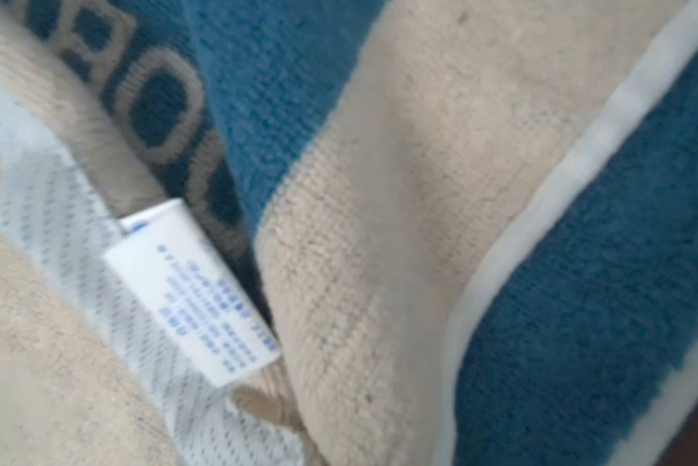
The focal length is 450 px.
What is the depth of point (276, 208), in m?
0.09
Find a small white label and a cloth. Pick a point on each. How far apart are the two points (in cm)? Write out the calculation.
Small white label: pixel (164, 261), depth ≈ 9.7 cm
Cloth: pixel (506, 94), depth ≈ 8.7 cm
Difference across the image ≈ 7.5 cm
Depth difference = 9.7 - 8.7 = 1.0 cm
Distance = √(difference across the image² + depth difference²) = √(7.5² + 1.0²) = 7.6 cm
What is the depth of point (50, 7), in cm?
11.0
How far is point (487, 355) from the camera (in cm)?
9.5
